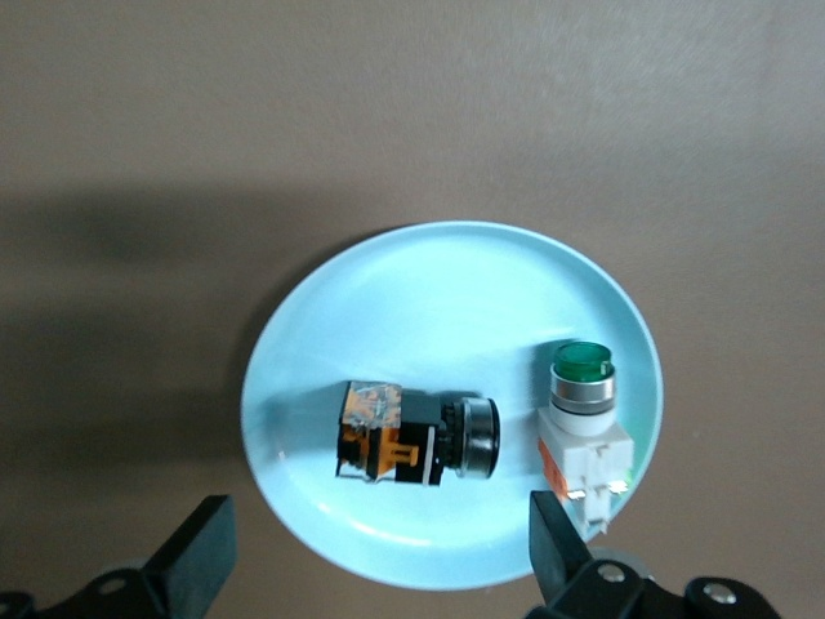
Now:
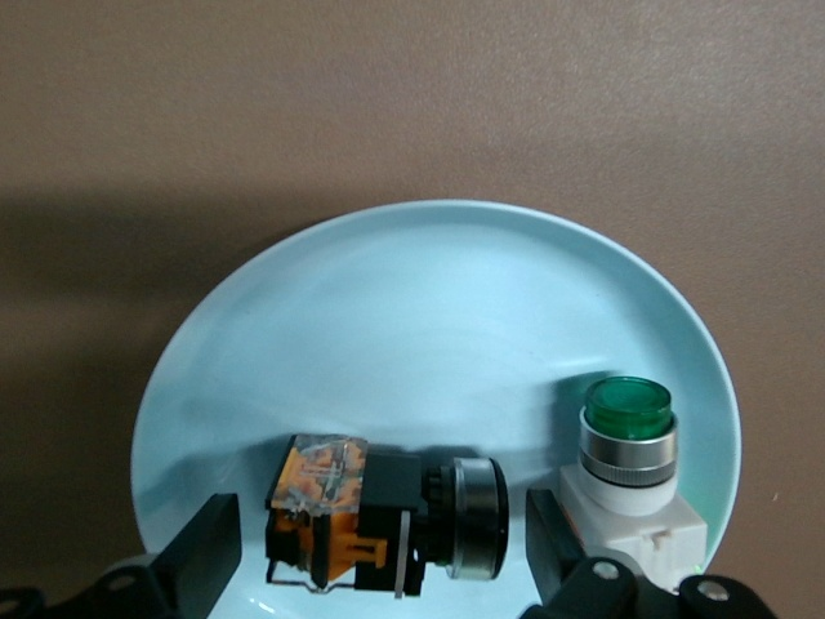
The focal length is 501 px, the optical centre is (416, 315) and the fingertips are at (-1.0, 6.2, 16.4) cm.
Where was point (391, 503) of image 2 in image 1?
[421, 421]
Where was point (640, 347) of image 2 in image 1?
[592, 321]
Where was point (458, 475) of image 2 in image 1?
[466, 408]
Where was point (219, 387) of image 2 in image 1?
[299, 347]
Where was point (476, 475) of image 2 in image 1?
[478, 408]
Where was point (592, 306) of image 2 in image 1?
[561, 292]
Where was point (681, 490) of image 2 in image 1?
[618, 419]
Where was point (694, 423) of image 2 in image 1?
[630, 375]
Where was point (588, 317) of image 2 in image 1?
[558, 301]
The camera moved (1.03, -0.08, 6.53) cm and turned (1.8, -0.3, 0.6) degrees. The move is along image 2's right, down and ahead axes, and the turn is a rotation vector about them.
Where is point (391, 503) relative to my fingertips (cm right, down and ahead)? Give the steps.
In image 1: (421, 421)
Lens distortion: small
With the camera's turn undone = (421, 421) rotated by (-1.8, 0.3, -0.6) degrees = (425, 437)
Shift in y = 437 - 503 = -66 px
Pixels from centre = 437 - 315 = 122 px
Depth = (focal length * move down - pixels from centre * move ahead) / shift = (501 * (-0.08) - 122 * 6.53) / (-66) = (-40.08 - 796.66) / (-66) = -836.74 / (-66) = 12.7 cm
Right of the camera = (x - centre x) * depth / focal length = (391 - 416) * 12.7 / 501 = -0.6 cm
Down from the camera = (y - centre y) * depth / focal length = (503 - 315) * 12.7 / 501 = 4.8 cm
From the fingertips = (right, down, depth) - fingertips = (-0.6, 4.8, 12.7) - (-1.0, 6.2, 16.4) = (0.4, -1.4, -3.7) cm
Between the fingers? maybe
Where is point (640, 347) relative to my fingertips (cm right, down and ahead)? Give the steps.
In image 1: (592, 321)
Lens distortion: small
With the camera's turn undone = (592, 321) rotated by (-1.8, 0.3, -0.6) degrees = (595, 335)
Shift in x = 595 - 640 = -45 px
Pixels from centre = 595 - 416 = 179 px
Depth = (focal length * move right - pixels from centre * move ahead) / shift = (501 * 1.03 - 179 * 6.53) / (-45) = (516.03 - 1168.87) / (-45) = -652.84 / (-45) = 14.5 cm
Right of the camera = (x - centre x) * depth / focal length = (640 - 416) * 14.5 / 501 = 6.5 cm
Down from the camera = (y - centre y) * depth / focal length = (347 - 315) * 14.5 / 501 = 0.9 cm
From the fingertips = (right, down, depth) - fingertips = (6.5, 0.9, 14.5) - (-1.0, 6.2, 16.4) = (7.5, -5.3, -1.9) cm
Between the fingers? no
